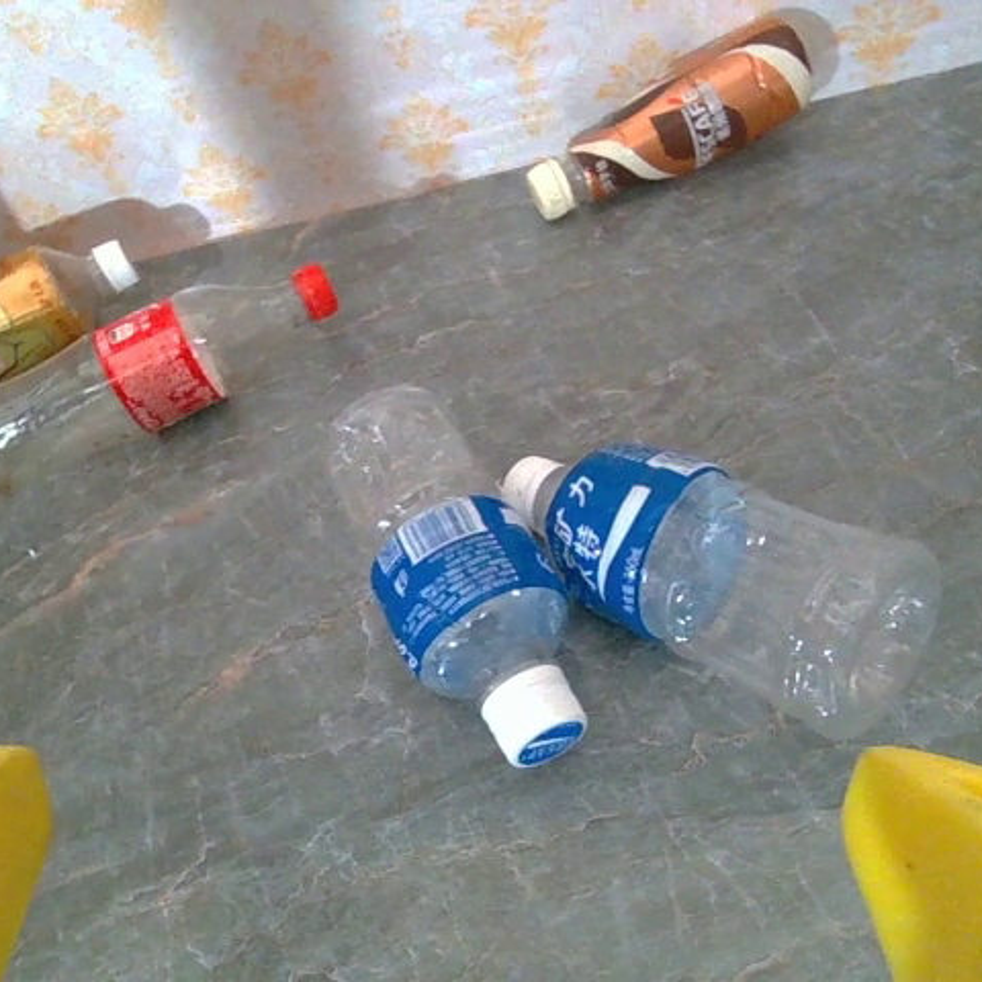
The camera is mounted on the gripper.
Suppose a robot labels objects in order along a horizontal pass, and the blue-labelled bottle at column 465, row 584 gets a later label than the red cap at column 309, row 281. Did it start at the left or right?
Answer:
Left
For a vector drawn from the red cap at column 309, row 281 to the blue-labelled bottle at column 465, row 584 in image coordinates, does its horizontal component point right or left?
Answer:
Right
Would a line sliding down from the top of the photo reach the red cap at column 309, row 281 before the blue-labelled bottle at column 465, row 584?
Answer:
Yes
